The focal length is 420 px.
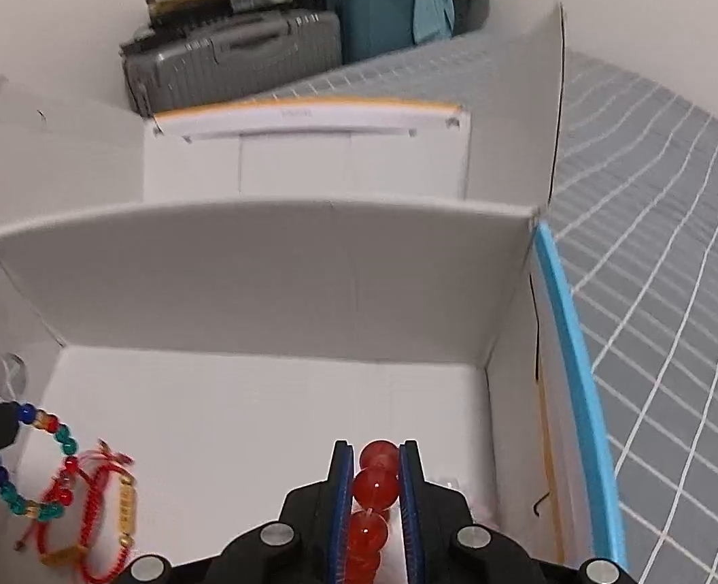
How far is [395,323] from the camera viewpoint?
234 millimetres

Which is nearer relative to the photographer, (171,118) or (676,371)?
(676,371)

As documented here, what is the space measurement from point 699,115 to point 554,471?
41.19 inches

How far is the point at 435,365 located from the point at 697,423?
20.9cm

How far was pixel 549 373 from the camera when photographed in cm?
14.3

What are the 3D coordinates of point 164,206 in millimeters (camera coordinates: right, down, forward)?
(-95, -44, 187)

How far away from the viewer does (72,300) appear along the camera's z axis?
238 millimetres

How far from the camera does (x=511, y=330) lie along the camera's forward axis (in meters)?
0.202

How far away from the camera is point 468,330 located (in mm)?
233

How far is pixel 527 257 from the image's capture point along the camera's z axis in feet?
0.596

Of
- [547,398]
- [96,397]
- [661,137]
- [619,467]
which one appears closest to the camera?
[547,398]

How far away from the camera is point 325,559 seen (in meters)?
0.065

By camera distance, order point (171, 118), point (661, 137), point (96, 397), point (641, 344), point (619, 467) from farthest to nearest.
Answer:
point (661, 137) > point (171, 118) > point (641, 344) > point (96, 397) > point (619, 467)

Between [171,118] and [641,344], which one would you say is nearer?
[641,344]

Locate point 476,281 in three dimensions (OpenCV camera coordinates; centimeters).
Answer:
(5.9, -0.6, 20.5)

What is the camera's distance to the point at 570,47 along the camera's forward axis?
900 millimetres

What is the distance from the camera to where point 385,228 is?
0.619 ft

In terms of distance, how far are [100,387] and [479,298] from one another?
0.850ft

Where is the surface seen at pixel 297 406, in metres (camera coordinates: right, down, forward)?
(-0.037, 0.067, 0.243)

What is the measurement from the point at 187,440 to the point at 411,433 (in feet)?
0.446

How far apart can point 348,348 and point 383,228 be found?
93 millimetres

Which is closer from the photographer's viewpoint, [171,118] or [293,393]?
[293,393]

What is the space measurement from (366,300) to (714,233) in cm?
54.1
